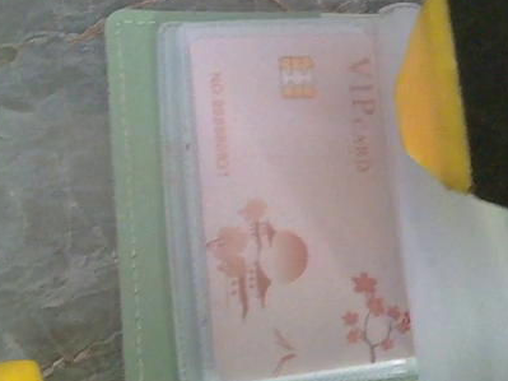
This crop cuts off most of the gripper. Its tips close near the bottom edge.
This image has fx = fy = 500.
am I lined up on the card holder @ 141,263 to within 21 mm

no

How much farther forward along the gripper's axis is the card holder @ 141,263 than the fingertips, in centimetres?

3.2 cm

